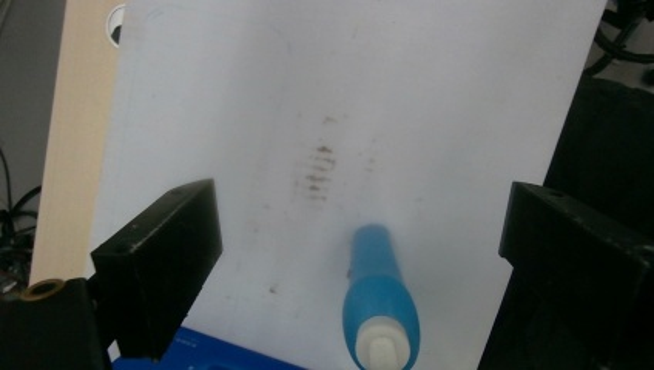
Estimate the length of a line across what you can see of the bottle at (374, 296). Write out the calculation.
Actual size ≈ 4.4 cm
Edge pixels: (346, 296), (411, 296)
Apparent size = 411 - 346 = 65 px
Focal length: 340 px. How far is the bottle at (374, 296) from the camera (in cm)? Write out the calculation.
Depth = focal length · actual size / apparent size = 340 · 4.4 / 65 = 23.0 cm
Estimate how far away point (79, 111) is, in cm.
41.3
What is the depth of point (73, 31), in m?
0.402
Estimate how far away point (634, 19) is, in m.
0.855
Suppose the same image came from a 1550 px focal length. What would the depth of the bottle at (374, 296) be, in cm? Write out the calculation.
Depth = focal length · actual size / apparent size = 1550 · 4.4 / 65 = 104.9 cm
